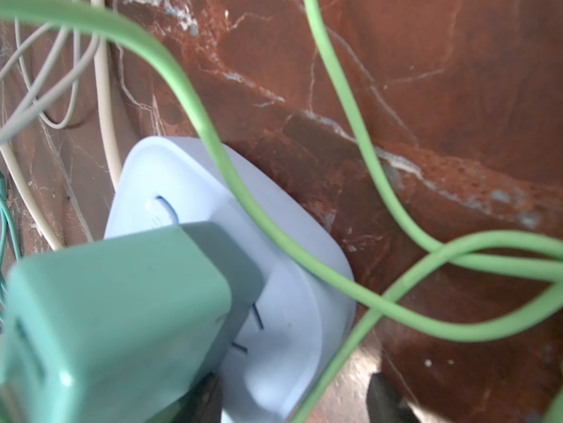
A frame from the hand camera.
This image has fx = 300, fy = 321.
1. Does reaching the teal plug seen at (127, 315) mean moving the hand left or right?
Looks like left.
